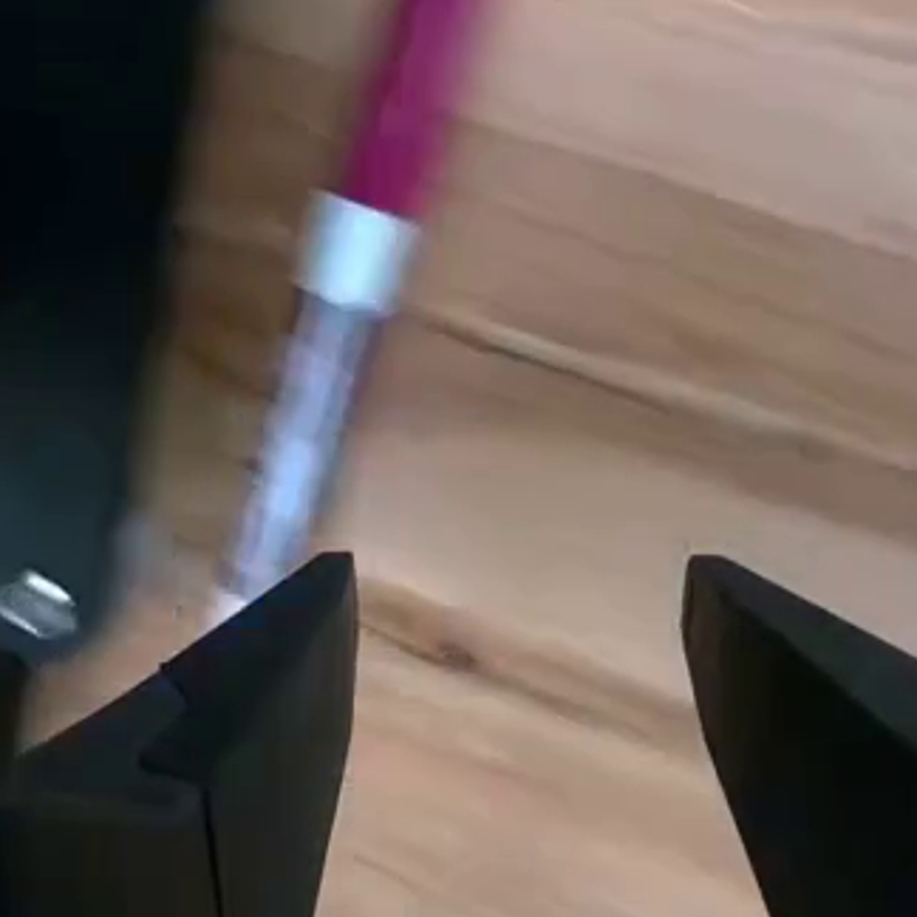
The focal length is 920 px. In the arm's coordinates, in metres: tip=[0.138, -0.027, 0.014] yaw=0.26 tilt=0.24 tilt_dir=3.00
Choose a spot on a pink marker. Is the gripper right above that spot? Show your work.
Pink marker: at (366, 213)
Where the gripper would land: (559, 535)
Gap right in the image: about -0.026 m
Gap up in the image: about 0.045 m
Image right, in the arm's axes = (cos(yaw), sin(yaw)) = (cos(0.26), sin(0.26)) = (0.966, 0.257)
Image up, in the arm's axes = (-sin(yaw), cos(yaw)) = (-0.257, 0.966)
Move = gap right * image right + gap up * image up = -0.026 * (0.966, 0.257) + 0.045 * (-0.257, 0.966) = (-0.037, 0.037) m
Goal = tip + move = (0.138, -0.027) + (-0.037, 0.037) = (0.101, 0.010) m
Distance to move = sqrt((-0.037)^2 + 0.037^2) = 0.052 m
Lined up (within 0.02 m)? 0.052 >= 0.02, so no
